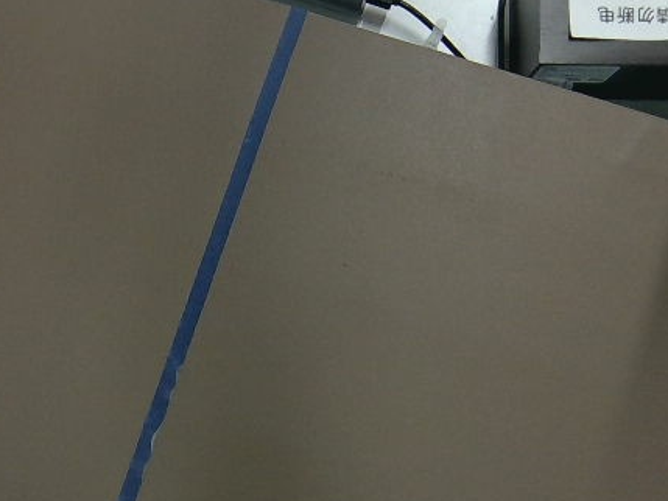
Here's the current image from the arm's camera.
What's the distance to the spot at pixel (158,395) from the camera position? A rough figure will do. About 41 centimetres.
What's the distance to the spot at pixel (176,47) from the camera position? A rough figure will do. About 43 centimetres.
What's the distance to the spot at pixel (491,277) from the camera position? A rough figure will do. About 42 centimetres.
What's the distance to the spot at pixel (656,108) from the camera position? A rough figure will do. About 53 centimetres.
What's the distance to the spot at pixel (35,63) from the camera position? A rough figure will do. About 43 centimetres.
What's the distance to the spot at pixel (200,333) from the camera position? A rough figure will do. About 41 centimetres.
